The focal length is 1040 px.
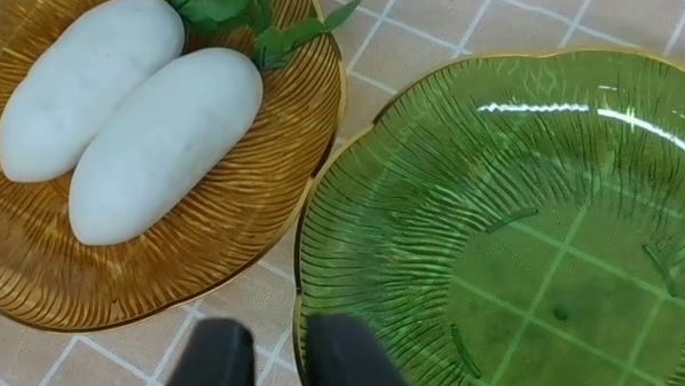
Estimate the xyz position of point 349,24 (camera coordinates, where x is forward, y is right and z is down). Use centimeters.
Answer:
(58.3, 0.4, -9.5)

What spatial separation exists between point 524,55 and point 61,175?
0.243 metres

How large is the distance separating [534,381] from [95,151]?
0.750 feet

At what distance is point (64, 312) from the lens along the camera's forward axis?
49.2cm

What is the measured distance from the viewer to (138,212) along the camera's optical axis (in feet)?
1.590

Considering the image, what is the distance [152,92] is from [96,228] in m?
0.071

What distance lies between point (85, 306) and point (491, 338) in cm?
19.4

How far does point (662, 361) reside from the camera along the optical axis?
1.627ft

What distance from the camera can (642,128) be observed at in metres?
0.526

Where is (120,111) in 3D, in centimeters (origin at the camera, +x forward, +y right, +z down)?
(49.2, -10.7, -3.9)

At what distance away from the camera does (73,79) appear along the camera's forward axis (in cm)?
49.9

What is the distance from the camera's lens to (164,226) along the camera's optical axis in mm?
519

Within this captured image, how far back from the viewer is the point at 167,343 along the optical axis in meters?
0.510

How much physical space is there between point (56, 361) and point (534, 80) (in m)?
0.275

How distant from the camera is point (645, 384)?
49.2 centimetres

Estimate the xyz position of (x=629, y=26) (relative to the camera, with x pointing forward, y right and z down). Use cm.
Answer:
(57.1, 15.1, -8.9)

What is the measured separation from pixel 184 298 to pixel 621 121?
0.229 metres

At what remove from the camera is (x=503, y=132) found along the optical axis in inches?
20.92
